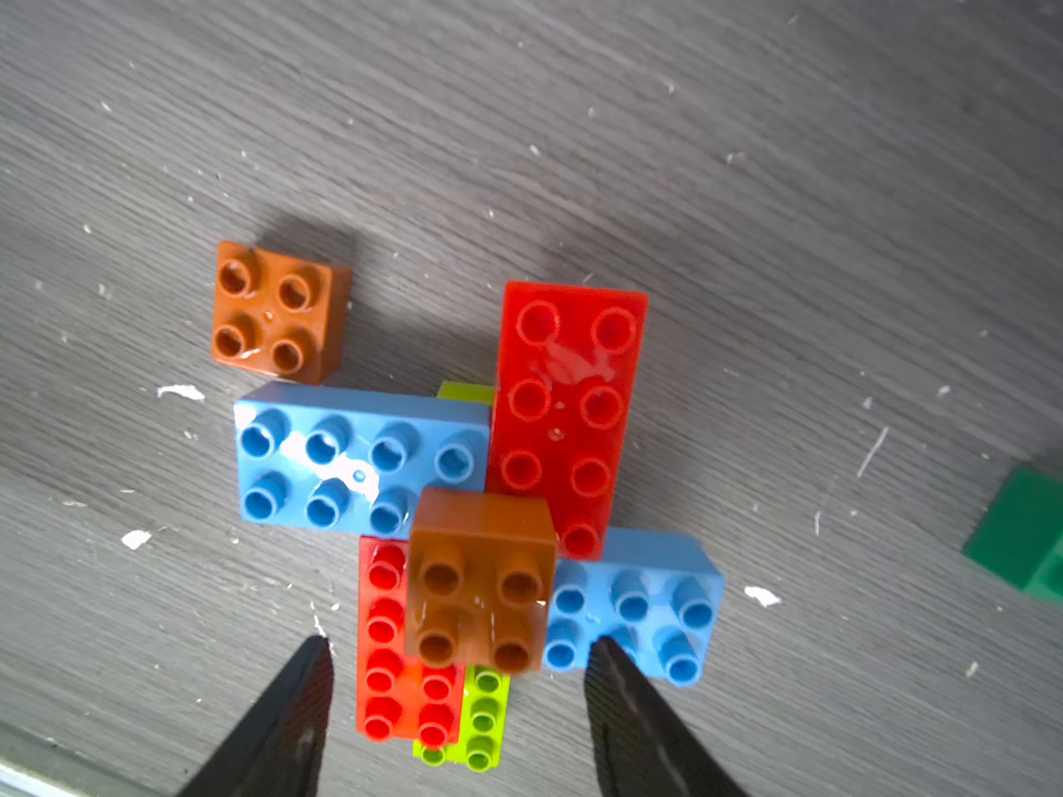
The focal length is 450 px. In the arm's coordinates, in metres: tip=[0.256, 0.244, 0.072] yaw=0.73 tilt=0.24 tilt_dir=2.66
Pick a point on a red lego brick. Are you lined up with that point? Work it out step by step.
Red lego brick: at (572, 330)
Where the gripper would land: (470, 653)
Error right in the image ≈ 0.020 m
Error up in the image ≈ 0.063 m
Image right, in the arm's axes = (cos(yaw), sin(yaw)) = (cos(0.73), sin(0.73)) = (0.745, 0.667)
Image up, in the arm's axes = (-sin(yaw), cos(yaw)) = (-0.667, 0.745)
Move = error right * image right + error up * image up = 0.020 * (0.745, 0.667) + 0.063 * (-0.667, 0.745) = (-0.027, 0.060) m
Target = tip + move = (0.256, 0.244) + (-0.027, 0.060) = (0.229, 0.304) m
Length of the move = sqrt((-0.027)^2 + 0.060^2) = 0.066 m
Lined up (within 0.02 m)? 0.066 >= 0.02, so no
